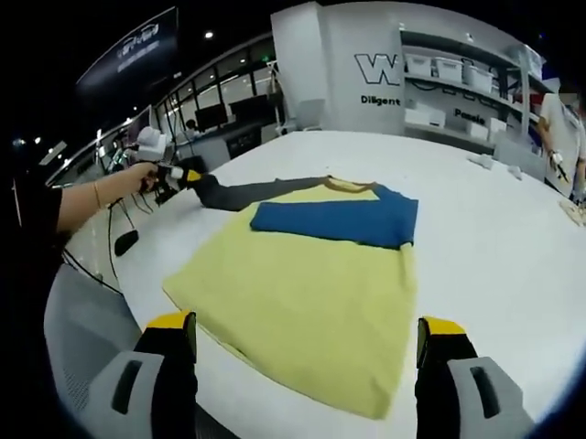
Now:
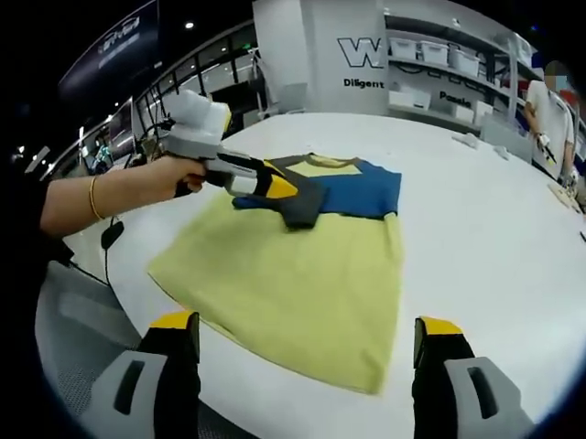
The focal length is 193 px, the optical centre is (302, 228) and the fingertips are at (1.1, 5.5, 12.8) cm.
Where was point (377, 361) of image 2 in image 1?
[385, 387]
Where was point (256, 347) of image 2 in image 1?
[267, 369]
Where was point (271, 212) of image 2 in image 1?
[288, 236]
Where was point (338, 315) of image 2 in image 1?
[350, 343]
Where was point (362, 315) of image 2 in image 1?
[372, 343]
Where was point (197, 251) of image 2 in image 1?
[213, 270]
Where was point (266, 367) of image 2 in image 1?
[276, 389]
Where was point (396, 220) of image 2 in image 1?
[412, 251]
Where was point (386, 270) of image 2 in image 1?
[400, 300]
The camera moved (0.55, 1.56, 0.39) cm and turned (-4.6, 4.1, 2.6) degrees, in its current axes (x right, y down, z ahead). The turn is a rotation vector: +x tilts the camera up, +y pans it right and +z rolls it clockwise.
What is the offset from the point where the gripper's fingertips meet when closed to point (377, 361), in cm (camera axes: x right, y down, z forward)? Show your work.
Match in image 1: (385, 387)
Lens distortion: too large to triangulate
Estimated depth ≈ 13.5 cm
Right of the camera ≈ 6.8 cm
Down from the camera ≈ 12.0 cm
Offset = (right, down, depth) - fingertips = (6.8, 12.0, 13.5) - (1.1, 5.5, 12.8) = (5.7, 6.5, 0.7) cm
Would closing now pinch that exact spot? no
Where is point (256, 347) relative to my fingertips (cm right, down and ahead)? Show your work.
Match in image 1: (267, 369)
Lens distortion: too large to triangulate
Estimated depth ≈ 16.3 cm
Right of the camera ≈ -4.6 cm
Down from the camera ≈ 11.8 cm
Offset = (right, down, depth) - fingertips = (-4.6, 11.8, 16.3) - (1.1, 5.5, 12.8) = (-5.7, 6.3, 3.5) cm
Would closing now pinch that exact spot? no
